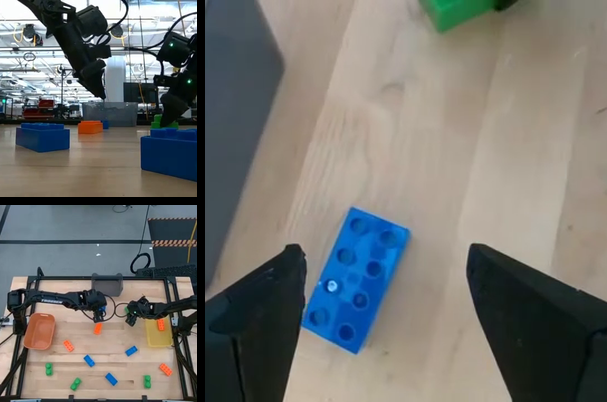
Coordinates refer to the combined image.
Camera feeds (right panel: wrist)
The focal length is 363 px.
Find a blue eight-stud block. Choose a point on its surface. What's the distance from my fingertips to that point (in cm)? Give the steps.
Where the fingertips would meet: pixel (389, 268), depth ≈ 11.0 cm
Blue eight-stud block: pixel (357, 280), depth ≈ 17.0 cm
Forward = object depth − fingertip depth = 17.0 − 11.0 = 6.0 cm
Right of the fingertips ≈ -0.9 cm
Down from the fingertips ≈ 1.7 cm
Total distance = √(forward² + right² + down²) = √(6.0² + (-0.9)² + 1.7²) = 6.3 cm
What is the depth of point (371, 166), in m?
0.203
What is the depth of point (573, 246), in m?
0.172
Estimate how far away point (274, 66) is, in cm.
21.8
